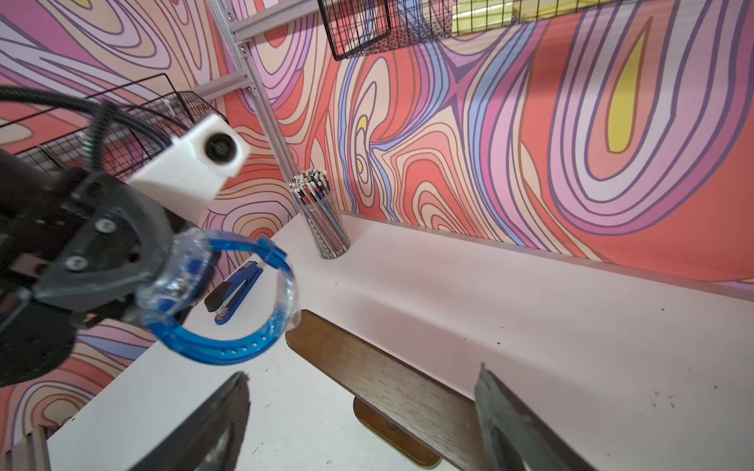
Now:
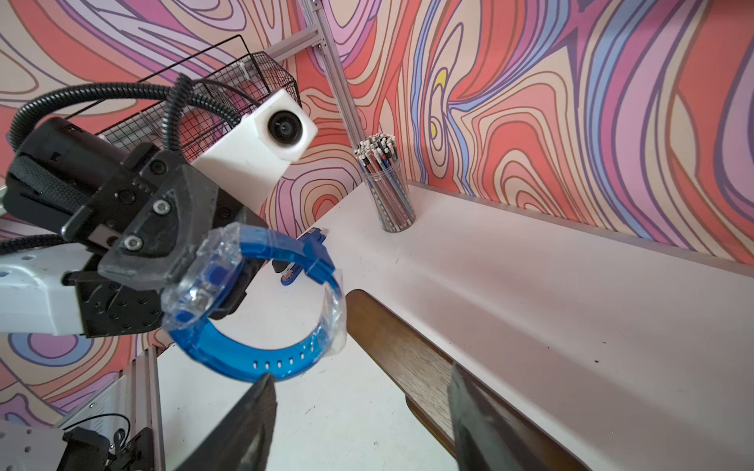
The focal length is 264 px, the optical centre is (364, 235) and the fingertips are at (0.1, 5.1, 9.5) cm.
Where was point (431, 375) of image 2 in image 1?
[373, 370]
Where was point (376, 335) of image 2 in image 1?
[322, 348]
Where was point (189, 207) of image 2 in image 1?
[145, 220]
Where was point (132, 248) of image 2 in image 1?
[77, 268]
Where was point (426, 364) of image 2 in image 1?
[368, 363]
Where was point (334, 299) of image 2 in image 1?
[288, 281]
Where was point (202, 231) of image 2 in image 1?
[168, 236]
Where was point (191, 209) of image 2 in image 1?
[148, 220]
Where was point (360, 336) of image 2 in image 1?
[306, 351]
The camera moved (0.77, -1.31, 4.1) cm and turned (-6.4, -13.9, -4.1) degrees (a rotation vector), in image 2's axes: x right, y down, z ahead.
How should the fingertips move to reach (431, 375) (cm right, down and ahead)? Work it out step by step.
In image 1: (373, 370)
Lens distortion: small
Without the rotation = (373, 370) rotated by (6.4, 13.9, 4.1) degrees = (428, 341)
Disparity in y = 341 − 375 = -34 px
Pixels from centre = 341 − 235 = 106 px
Depth = (focal length × move down − pixels from centre × move ahead) / disparity = (264 × (-1.31) − 106 × 4.1) / (-34) = (-345.84 − 434.6) / (-34) = -780.44 / (-34) = 23.0 cm
Right of the camera ≈ 5.9 cm
Down from the camera ≈ 11.4 cm
From the fingertips = (right, down, depth) − fingertips = (5.9, 11.4, 23.0) − (0.1, 5.1, 9.5) = (5.8, 6.3, 13.5) cm
Between the fingers? no
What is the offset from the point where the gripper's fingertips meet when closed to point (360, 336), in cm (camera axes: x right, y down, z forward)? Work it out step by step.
In image 1: (306, 351)
Lens distortion: small, but non-square pixels can throw off triangulation
Depth ≈ 28.0 cm
Right of the camera ≈ -0.4 cm
Down from the camera ≈ 10.1 cm
From the fingertips = (right, down, depth) − fingertips = (-0.4, 10.1, 28.0) − (0.1, 5.1, 9.5) = (-0.5, 5.0, 18.5) cm
Between the fingers? no
